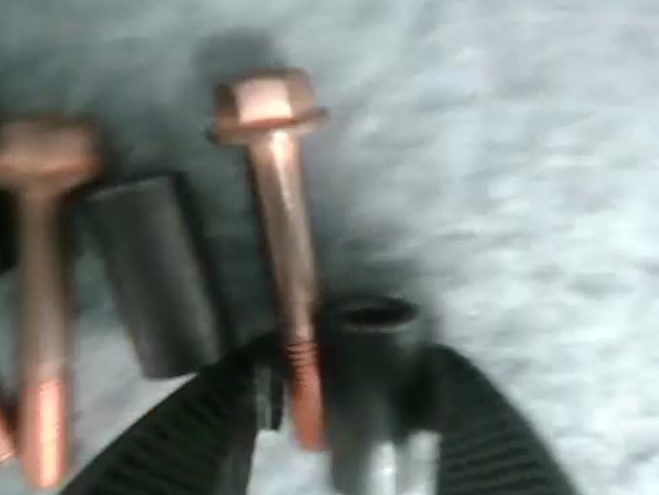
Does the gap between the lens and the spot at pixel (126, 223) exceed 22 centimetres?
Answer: Nope.
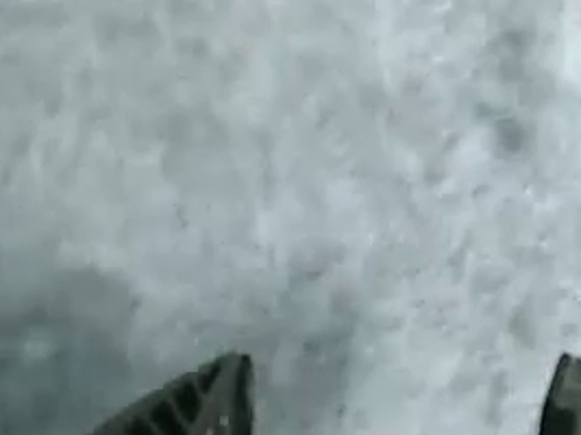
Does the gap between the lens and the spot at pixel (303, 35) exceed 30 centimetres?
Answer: Nope.
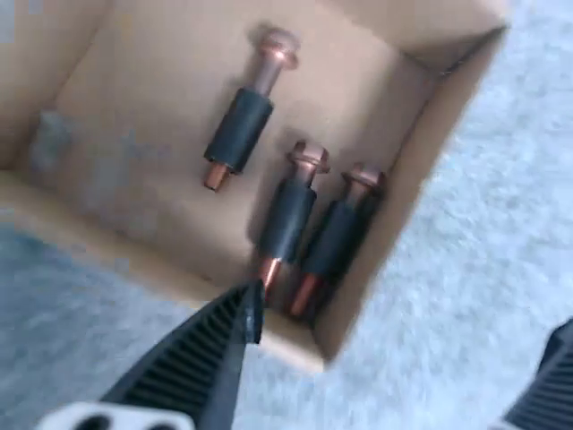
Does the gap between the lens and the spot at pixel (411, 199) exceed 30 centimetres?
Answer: Nope.
